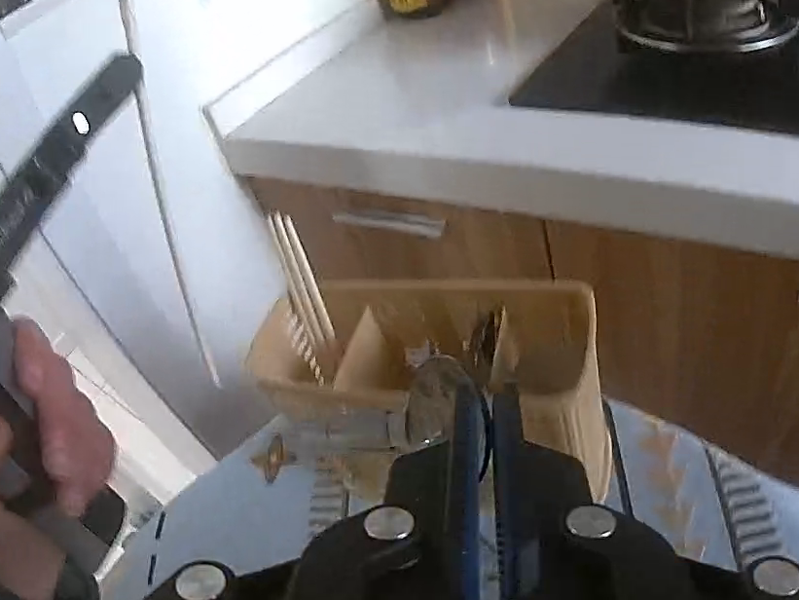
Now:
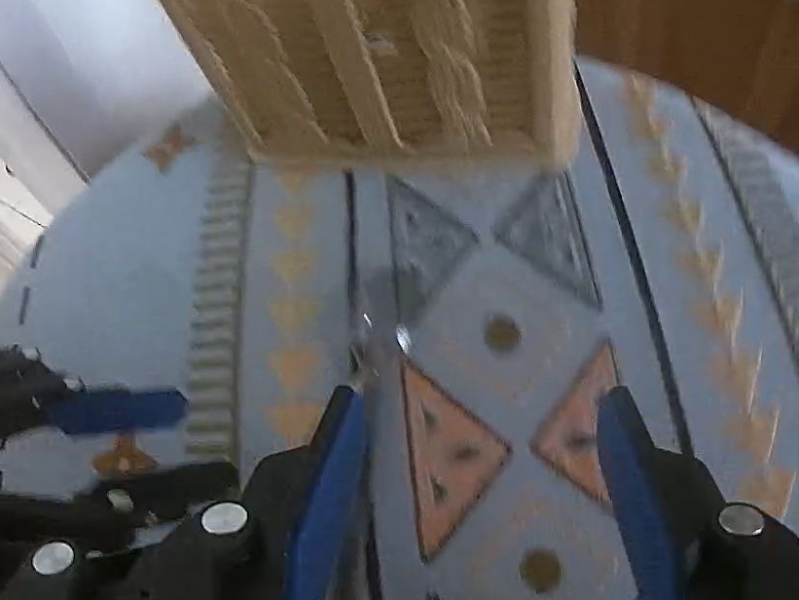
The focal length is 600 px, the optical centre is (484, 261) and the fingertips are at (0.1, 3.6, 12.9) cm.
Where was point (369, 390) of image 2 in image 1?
out of view
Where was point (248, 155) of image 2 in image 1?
[343, 485]
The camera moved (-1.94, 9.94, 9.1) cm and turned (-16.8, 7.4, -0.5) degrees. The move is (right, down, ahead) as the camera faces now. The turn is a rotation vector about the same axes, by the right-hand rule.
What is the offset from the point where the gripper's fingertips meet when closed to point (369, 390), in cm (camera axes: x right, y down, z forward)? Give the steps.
Same point in image 1: out of view, so can't triangulate
Depth ≈ 25.3 cm
Right of the camera ≈ -5.0 cm
Down from the camera ≈ 5.6 cm
Offset = (right, down, depth) - fingertips = (-5.0, 5.6, 25.3) - (0.1, 3.6, 12.9) = (-5.1, 2.0, 12.4) cm
Between the fingers? no
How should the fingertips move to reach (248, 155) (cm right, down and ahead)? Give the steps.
Same point in image 1: (343, 485)
Lens distortion: too large to triangulate
Depth ≈ 32.8 cm
Right of the camera ≈ -13.8 cm
Down from the camera ≈ -6.2 cm
Offset = (right, down, depth) - fingertips = (-13.8, -6.2, 32.8) - (0.1, 3.6, 12.9) = (-13.9, -9.8, 19.9) cm
Between the fingers? no
